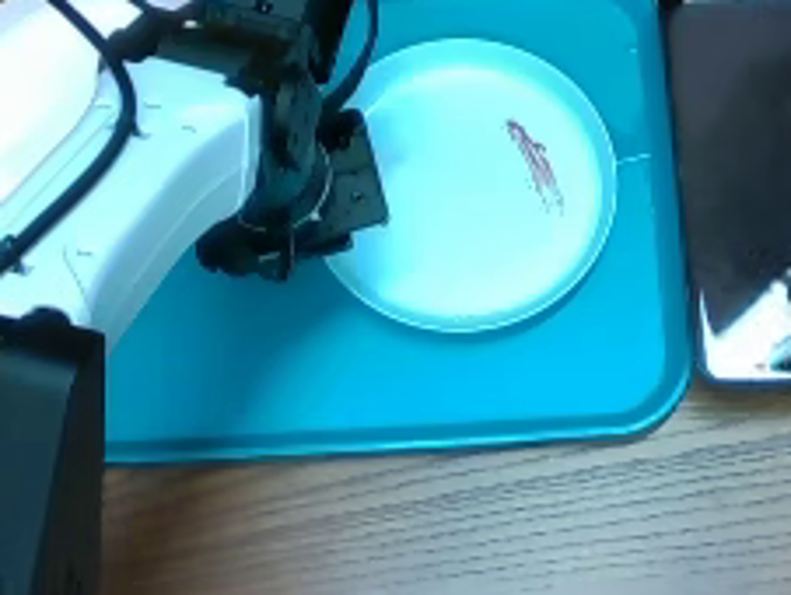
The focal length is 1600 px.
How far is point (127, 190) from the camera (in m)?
0.555
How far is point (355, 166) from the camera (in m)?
0.830
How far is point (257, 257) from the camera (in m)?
0.821
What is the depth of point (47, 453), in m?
0.463
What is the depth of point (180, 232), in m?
0.594
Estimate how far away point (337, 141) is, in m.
0.834
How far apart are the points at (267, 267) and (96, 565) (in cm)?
32.7
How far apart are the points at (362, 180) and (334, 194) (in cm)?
1.6
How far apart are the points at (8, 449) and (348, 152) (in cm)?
38.7
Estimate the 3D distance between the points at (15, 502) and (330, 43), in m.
0.336
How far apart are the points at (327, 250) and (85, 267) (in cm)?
33.1
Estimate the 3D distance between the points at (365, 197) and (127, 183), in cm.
27.4
